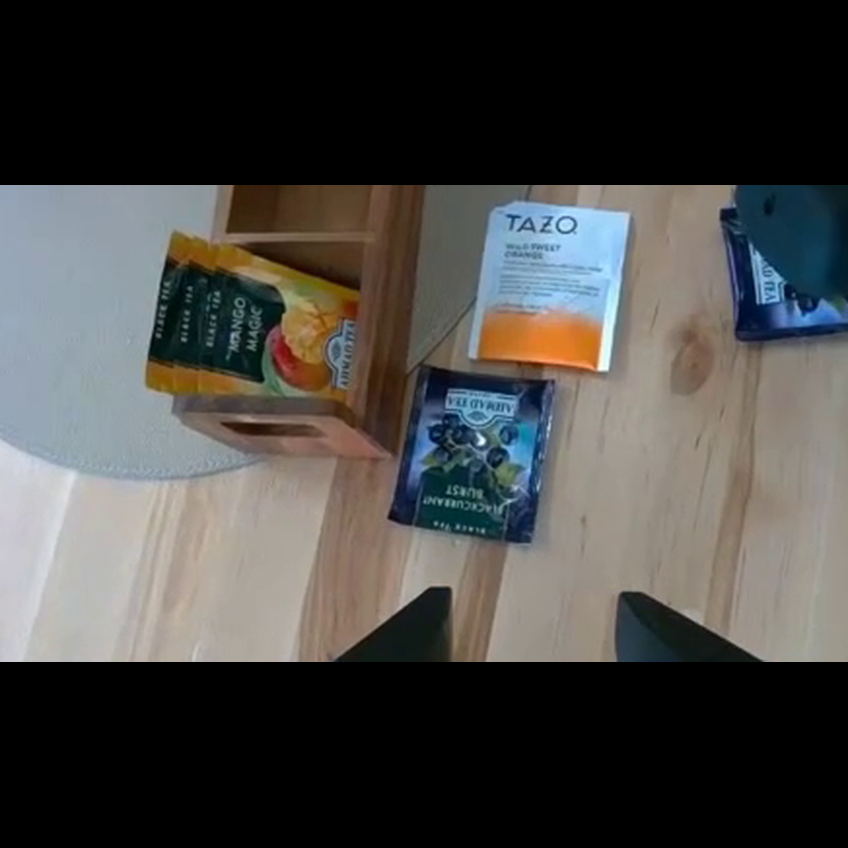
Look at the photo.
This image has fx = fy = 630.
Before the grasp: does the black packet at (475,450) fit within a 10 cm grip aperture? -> Yes.
